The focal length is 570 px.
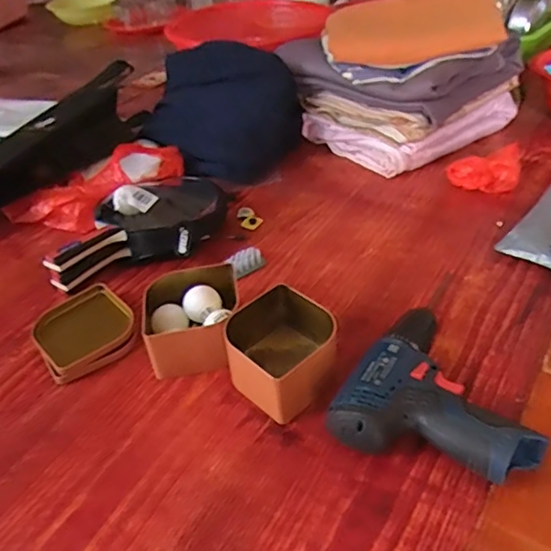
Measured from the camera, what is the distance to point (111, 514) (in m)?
0.474

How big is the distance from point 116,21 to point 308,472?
166.8 centimetres

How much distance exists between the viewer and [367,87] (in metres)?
0.836

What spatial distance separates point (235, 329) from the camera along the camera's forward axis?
0.573 m

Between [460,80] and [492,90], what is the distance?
11.9 centimetres

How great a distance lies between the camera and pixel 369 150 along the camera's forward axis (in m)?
0.869

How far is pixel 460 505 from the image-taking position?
45.3 cm

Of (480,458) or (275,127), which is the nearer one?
(480,458)

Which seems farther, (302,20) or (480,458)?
(302,20)

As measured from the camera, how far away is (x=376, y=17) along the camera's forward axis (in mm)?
866

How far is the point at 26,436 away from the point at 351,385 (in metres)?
0.311

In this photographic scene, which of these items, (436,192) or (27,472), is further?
(436,192)

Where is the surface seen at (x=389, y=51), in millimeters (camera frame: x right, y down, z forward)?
(168, -330, 840)

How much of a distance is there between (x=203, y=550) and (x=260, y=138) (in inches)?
24.11

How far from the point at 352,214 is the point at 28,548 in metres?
0.546

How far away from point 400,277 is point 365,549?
325mm

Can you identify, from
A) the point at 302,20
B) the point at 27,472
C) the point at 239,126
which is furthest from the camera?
the point at 302,20

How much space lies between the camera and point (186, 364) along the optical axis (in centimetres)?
57.6

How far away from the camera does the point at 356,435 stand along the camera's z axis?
1.554ft

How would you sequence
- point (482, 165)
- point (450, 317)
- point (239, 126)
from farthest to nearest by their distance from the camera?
point (239, 126) > point (482, 165) > point (450, 317)

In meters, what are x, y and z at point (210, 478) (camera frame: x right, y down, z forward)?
(-0.055, 0.174, 0.488)

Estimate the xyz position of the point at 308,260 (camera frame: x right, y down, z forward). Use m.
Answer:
(0.041, -0.019, 0.716)

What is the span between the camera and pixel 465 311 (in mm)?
623
